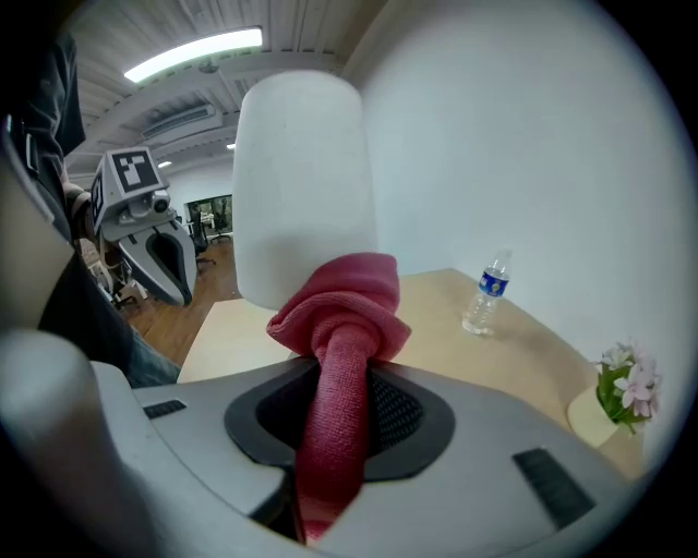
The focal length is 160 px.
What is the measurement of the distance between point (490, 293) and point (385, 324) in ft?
1.221

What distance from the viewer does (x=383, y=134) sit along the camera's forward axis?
1.070 metres

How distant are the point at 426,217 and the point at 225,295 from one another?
2.268 m

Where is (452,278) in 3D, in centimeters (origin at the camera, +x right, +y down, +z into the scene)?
(47.7, 1.4, 64.4)

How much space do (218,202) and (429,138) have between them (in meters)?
4.487

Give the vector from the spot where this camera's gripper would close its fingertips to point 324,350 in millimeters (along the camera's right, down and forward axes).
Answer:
(-5, -6, -9)

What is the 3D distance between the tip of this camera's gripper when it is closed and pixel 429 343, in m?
0.342

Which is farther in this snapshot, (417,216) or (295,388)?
(417,216)

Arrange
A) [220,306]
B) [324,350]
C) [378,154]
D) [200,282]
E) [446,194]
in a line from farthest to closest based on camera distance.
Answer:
[200,282], [378,154], [446,194], [220,306], [324,350]

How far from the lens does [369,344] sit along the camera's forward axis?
0.321ft

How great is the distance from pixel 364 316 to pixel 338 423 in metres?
0.064

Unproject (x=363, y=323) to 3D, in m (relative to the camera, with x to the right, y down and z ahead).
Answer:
(0.013, 0.031, 0.102)

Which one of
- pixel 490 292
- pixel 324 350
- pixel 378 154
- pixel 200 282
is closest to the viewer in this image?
pixel 324 350

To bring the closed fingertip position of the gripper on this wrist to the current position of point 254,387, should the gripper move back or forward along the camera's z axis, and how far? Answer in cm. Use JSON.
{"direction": "back", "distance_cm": 4.8}

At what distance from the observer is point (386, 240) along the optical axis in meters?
1.344

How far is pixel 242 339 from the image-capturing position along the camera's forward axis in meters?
0.354

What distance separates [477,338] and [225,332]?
2.172 ft

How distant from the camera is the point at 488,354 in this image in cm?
29.6

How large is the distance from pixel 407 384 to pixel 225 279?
2.778 metres

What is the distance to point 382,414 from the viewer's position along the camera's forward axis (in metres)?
0.073

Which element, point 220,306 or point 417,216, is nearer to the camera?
point 220,306

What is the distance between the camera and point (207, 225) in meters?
3.377

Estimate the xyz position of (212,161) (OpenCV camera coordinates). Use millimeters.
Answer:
(-3165, -2748, 2855)

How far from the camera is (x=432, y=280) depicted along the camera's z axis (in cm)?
62.4

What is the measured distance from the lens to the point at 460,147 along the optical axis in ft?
1.816

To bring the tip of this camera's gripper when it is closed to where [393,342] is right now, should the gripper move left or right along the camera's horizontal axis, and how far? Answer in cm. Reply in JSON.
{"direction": "right", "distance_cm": 4.2}

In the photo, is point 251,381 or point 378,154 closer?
point 251,381
